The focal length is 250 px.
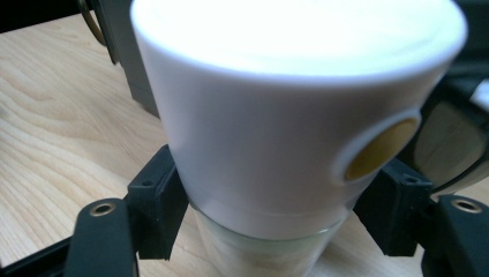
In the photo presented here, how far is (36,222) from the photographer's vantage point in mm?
147

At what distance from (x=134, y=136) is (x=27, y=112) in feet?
0.328

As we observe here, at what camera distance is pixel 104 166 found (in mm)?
177

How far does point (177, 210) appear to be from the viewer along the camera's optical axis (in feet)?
0.261

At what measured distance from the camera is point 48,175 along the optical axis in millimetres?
170

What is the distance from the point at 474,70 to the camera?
0.087 metres

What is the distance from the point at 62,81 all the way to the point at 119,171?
14.0 centimetres

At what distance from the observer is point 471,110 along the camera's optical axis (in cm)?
9.5

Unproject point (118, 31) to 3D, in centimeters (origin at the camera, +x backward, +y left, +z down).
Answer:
(-17.6, 8.9, -7.5)

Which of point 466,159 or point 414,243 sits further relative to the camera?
point 466,159

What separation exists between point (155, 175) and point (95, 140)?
151mm

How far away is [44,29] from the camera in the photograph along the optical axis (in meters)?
0.322

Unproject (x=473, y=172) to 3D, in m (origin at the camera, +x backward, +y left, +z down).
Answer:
(-0.106, -0.098, 0.015)

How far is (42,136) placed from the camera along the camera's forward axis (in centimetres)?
19.3

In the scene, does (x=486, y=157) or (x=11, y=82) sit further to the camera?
(x=11, y=82)

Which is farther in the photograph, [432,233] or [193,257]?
[193,257]

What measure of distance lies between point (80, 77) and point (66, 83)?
0.014 metres
